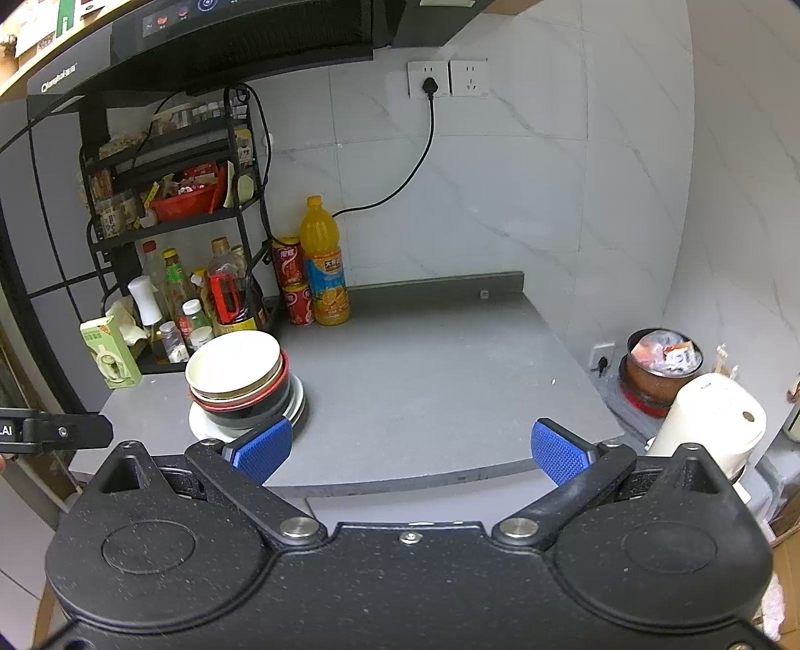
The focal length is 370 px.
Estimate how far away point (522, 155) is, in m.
0.72
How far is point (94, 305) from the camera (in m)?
0.80
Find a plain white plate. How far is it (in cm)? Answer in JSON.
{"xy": [201, 427], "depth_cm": 49.6}
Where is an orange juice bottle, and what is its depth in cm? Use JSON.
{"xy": [318, 229], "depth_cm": 68.9}
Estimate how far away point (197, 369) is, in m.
0.48
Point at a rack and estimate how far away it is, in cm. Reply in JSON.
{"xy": [131, 174], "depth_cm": 61.0}
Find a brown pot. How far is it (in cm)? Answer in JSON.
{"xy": [662, 389], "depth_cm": 74.9}
